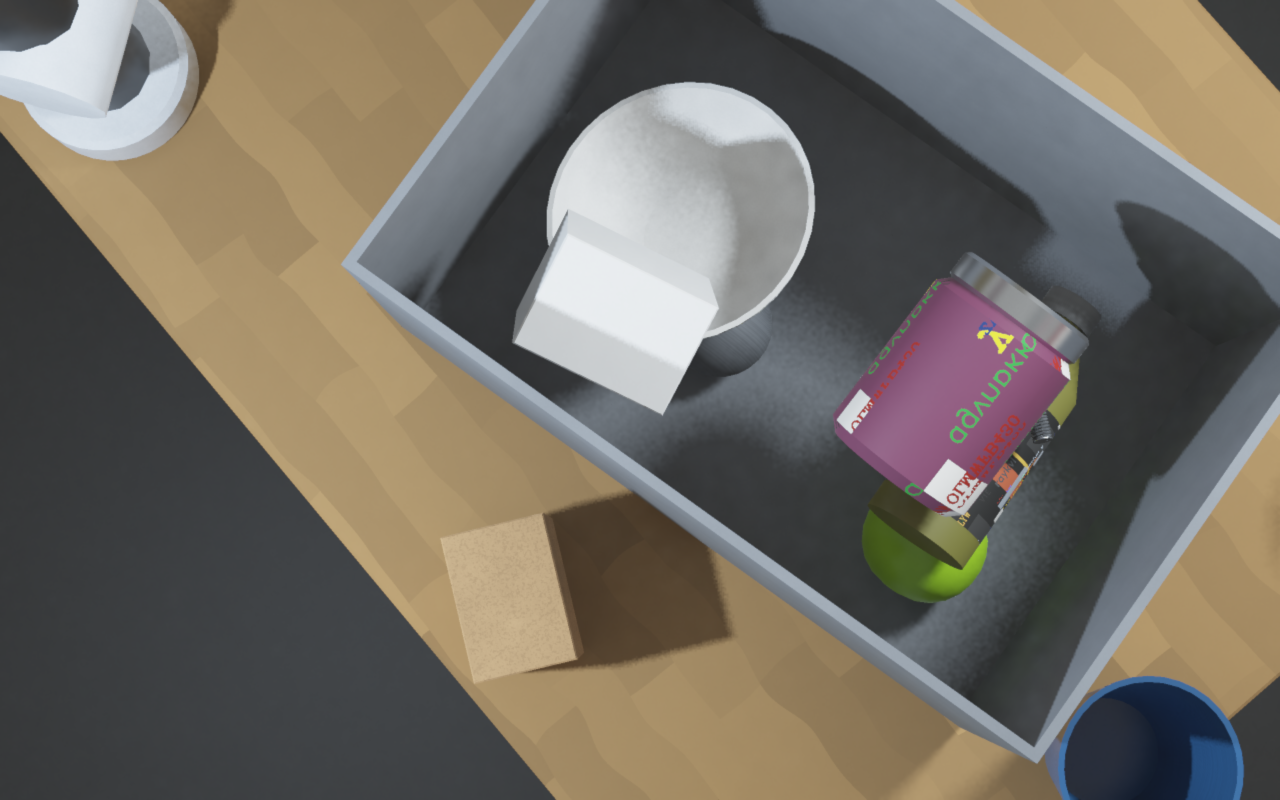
[request] The box located at column 615, row 312: more than 60 cm from the lens or not?
(1) Yes
(2) No
[reply] 1
[request] The bowl located at column 697, row 189: more than 80 cm from the lens or not?
(1) No
(2) Yes
[reply] 2
[request] Pixel column 981, row 72: more than 50 cm from the lens or not?
(1) Yes
(2) No
[reply] 1
[request] The cup located at column 1146, row 745: more than 74 cm from the lens or not?
(1) Yes
(2) No
[reply] 1
[request] Pixel column 988, row 462: more than 200 cm from the lens or not?
(1) Yes
(2) No
[reply] 2
[request] The jar located at column 959, row 386: more than 210 cm from the lens or not?
(1) No
(2) Yes
[reply] 1
[request] What's the depth to pixel column 343, row 601?
(1) 43.4 cm
(2) 187.5 cm
(3) 90.2 cm
[reply] 2
[request] Tell me the distance between the camera and pixel column 874, row 298.
(1) 111.7 cm
(2) 29.6 cm
(3) 57.5 cm
(4) 217.0 cm
[reply] 1
